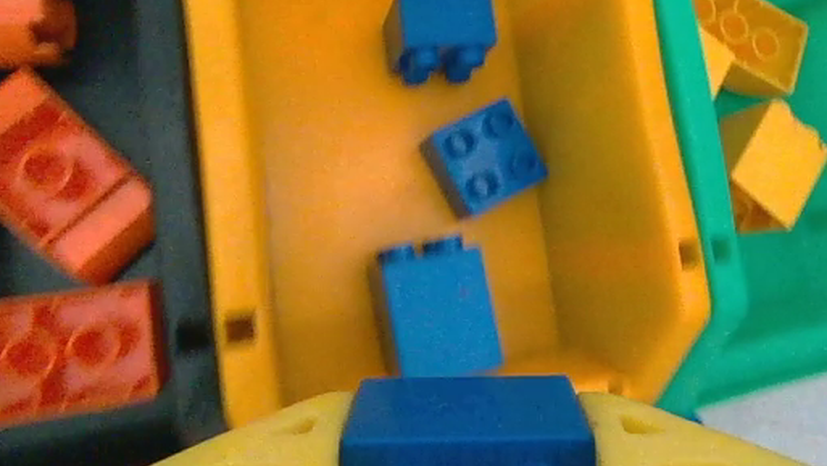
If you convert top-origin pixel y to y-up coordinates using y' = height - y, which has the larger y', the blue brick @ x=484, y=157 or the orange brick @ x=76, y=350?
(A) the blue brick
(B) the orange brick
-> A
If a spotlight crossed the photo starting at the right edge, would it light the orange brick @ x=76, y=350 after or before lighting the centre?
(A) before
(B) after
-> B
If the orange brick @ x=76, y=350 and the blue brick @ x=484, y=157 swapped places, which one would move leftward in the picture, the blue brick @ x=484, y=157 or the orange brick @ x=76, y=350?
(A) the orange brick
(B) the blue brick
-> B
